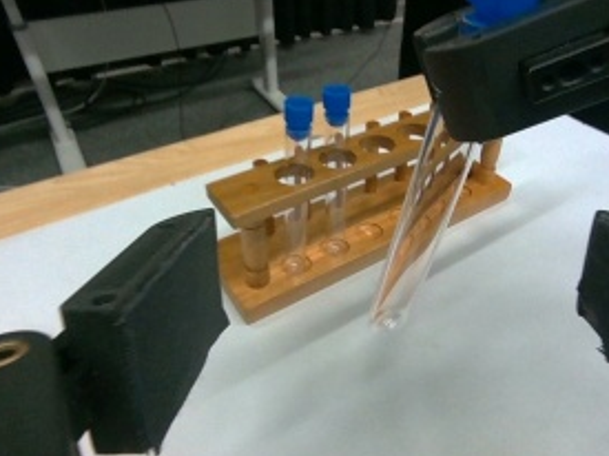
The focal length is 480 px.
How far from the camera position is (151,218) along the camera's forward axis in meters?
0.383

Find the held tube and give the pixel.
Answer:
(424, 222)

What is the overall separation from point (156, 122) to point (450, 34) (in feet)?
5.911

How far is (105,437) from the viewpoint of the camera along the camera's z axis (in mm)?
75

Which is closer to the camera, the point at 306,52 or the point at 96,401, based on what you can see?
the point at 96,401

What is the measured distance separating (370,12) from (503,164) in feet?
7.682

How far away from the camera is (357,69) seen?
2139 mm

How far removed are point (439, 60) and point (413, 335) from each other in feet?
0.709

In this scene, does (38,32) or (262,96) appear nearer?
(38,32)

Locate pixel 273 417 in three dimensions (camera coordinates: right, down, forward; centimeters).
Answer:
(-1.5, 9.9, 25.5)

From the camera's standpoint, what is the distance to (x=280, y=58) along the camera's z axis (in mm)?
2238

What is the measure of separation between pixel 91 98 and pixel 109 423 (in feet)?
6.437

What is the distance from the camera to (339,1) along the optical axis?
2377mm

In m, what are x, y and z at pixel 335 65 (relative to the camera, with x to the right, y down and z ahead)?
(0.146, -0.742, 2.181)

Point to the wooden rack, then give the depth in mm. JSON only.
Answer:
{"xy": [353, 178], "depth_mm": 278}

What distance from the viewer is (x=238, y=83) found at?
2.045 m

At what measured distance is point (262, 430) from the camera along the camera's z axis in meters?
0.250

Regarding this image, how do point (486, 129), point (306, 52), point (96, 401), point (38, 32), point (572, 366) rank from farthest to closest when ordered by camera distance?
point (306, 52) > point (38, 32) > point (572, 366) > point (486, 129) > point (96, 401)

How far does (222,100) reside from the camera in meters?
1.920
